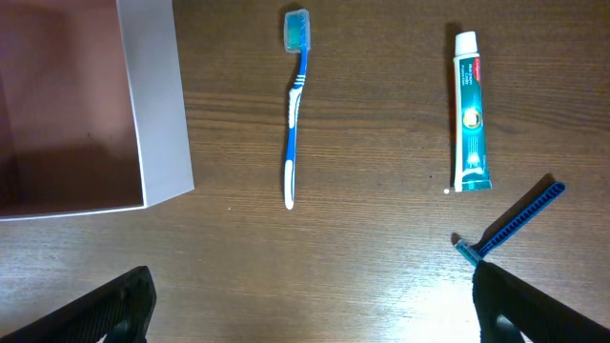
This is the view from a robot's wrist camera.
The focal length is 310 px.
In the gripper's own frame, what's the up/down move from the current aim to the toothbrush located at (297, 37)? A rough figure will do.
Viewed through the wrist-mounted camera, the toothbrush located at (297, 37) is displaced vertically from the gripper's boresight by 65 mm up.
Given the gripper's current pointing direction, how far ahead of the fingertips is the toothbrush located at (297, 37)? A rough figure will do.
Moving straight along its axis, the tool tip reaches the level of the toothbrush located at (297, 37) after 243 mm.
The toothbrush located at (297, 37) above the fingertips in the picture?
Yes.
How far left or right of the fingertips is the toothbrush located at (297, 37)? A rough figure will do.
Seen from the wrist camera, the toothbrush located at (297, 37) is offset from the fingertips by 6 mm to the left.
